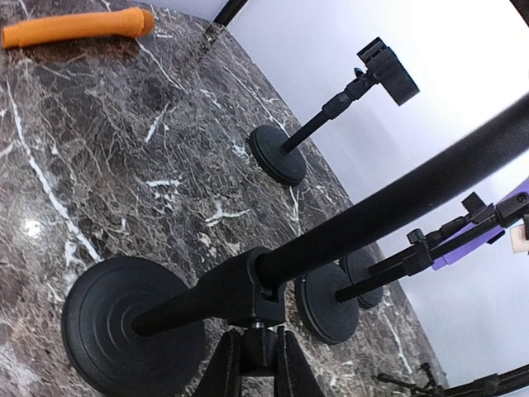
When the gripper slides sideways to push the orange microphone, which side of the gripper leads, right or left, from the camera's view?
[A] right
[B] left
[B] left

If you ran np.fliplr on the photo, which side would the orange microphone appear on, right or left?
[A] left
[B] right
[B] right

